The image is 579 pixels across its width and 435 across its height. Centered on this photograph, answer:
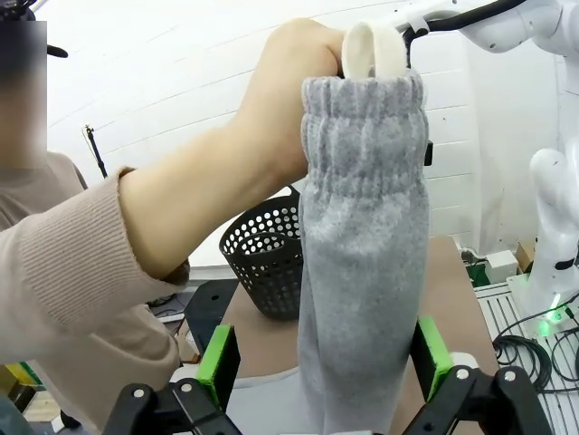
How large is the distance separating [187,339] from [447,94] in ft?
6.339

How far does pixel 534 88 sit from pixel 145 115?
91.68 inches

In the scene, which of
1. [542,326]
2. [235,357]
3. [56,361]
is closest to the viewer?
[235,357]

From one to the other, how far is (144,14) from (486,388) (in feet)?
7.217

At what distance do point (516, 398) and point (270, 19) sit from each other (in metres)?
1.860

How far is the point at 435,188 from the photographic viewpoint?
5.768 feet

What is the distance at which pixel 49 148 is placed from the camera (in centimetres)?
213.5

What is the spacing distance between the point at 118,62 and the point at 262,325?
1925 millimetres

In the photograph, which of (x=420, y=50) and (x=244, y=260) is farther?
(x=420, y=50)

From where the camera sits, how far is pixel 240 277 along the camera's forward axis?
0.669 meters

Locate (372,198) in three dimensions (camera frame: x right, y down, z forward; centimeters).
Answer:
(2.4, -0.7, 9.2)

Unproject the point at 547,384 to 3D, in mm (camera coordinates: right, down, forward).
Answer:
(553, 347, 469)

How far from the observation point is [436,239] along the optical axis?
82.2cm

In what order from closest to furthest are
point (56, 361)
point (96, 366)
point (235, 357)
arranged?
point (235, 357) → point (56, 361) → point (96, 366)

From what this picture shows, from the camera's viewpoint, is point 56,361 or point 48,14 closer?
point 56,361

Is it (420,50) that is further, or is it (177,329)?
(177,329)

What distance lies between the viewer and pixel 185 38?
1630 mm

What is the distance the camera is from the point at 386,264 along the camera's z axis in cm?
9.7

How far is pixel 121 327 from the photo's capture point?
1.762 ft

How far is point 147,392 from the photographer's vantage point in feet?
0.279

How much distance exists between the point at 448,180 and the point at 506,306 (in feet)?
3.803

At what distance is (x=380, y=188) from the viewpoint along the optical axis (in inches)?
3.56

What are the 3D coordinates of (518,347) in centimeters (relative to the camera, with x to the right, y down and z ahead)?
(54.3, 29.6, 59.1)
